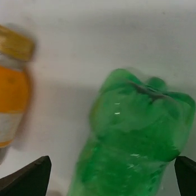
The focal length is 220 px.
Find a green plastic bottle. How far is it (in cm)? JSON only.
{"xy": [129, 158], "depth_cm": 12.3}
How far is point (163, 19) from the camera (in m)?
0.146
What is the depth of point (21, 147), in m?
0.234
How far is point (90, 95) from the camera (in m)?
0.183
